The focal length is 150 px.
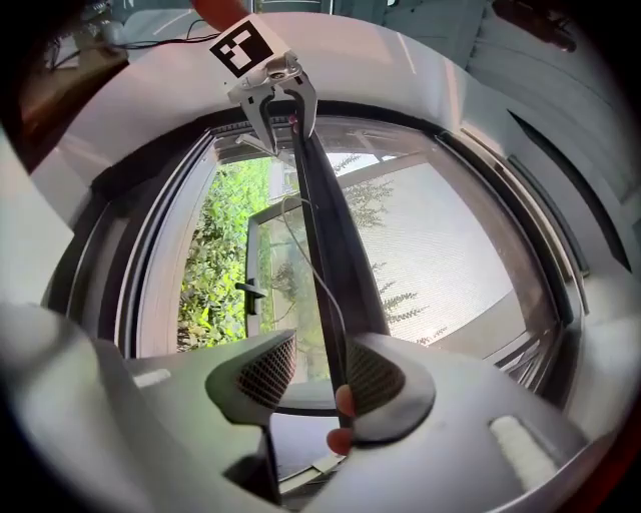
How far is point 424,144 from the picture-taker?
40.4cm

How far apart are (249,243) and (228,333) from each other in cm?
33.6

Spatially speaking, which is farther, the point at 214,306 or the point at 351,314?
the point at 214,306

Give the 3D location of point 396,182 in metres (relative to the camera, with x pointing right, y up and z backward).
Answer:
(0.270, 0.254, -0.465)

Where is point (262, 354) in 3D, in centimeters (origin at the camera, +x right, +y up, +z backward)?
(-3.0, -5.3, -7.2)

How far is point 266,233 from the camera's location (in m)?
0.589

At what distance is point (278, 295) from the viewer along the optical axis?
0.477 m

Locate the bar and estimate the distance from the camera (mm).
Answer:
[322,220], 138 mm

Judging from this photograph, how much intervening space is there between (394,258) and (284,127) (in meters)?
0.450

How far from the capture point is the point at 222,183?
559 millimetres

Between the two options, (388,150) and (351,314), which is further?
(388,150)

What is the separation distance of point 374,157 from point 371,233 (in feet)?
0.947

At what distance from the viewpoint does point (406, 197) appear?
1.416 feet

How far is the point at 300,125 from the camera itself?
0.195 m

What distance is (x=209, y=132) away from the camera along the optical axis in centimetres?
27.7

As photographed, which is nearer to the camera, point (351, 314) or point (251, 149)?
point (351, 314)

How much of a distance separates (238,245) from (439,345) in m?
0.815

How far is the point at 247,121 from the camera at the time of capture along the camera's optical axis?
0.288 metres
